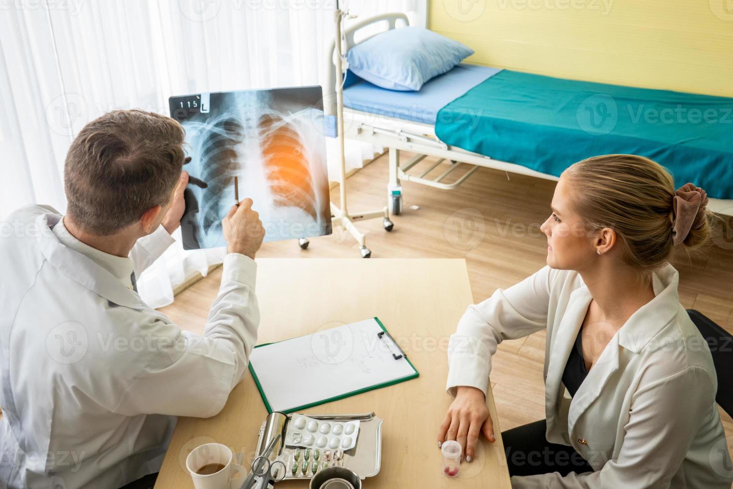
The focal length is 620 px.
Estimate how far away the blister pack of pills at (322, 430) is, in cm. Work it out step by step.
Edges: (286, 430), (358, 437)
Real size: about 13.3 cm
Size in pixels = sqrt((358 - 286)^2 + (437 - 430)^2) = 72 px
Depth = focal length * real size / size in pixels = 620 * 13.3 / 72 = 114.5 cm
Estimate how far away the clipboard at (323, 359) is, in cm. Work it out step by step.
Edges: (255, 384), (398, 345)
Real size: about 32.0 cm
Size in pixels = sqrt((398 - 255)^2 + (384 - 345)^2) = 148 px
Depth = focal length * real size / size in pixels = 620 * 32.0 / 148 = 134.1 cm
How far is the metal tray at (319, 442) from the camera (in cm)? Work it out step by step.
Edges: (256, 447), (381, 448)
Real size: about 22.6 cm
Size in pixels = sqrt((381 - 256)^2 + (448 - 447)^2) = 125 px
Depth = focal length * real size / size in pixels = 620 * 22.6 / 125 = 112.1 cm
